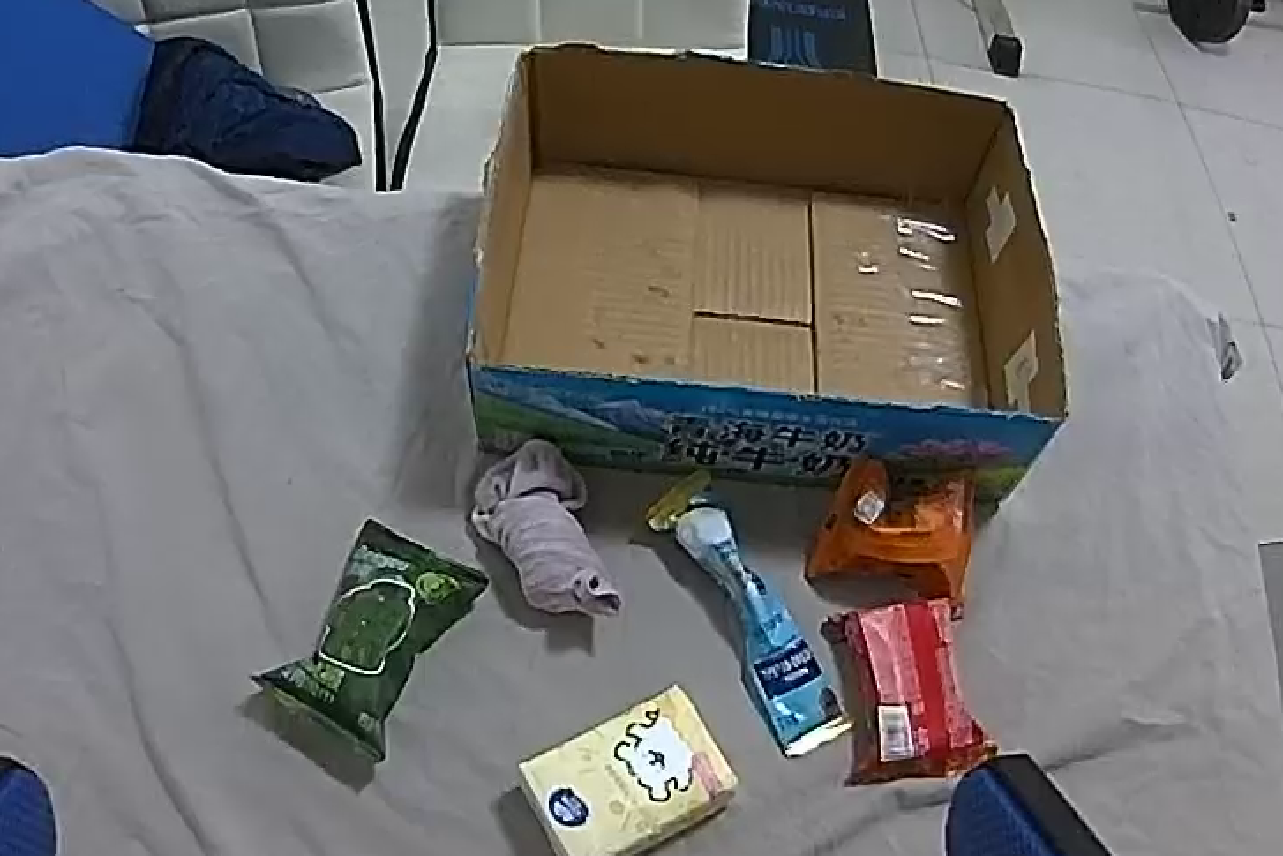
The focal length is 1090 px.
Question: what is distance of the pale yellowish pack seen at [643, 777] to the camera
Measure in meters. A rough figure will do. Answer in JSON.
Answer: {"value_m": 0.49}

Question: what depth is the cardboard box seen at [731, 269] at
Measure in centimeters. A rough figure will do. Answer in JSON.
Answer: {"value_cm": 69}

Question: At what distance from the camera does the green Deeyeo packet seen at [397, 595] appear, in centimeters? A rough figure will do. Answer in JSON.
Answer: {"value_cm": 55}

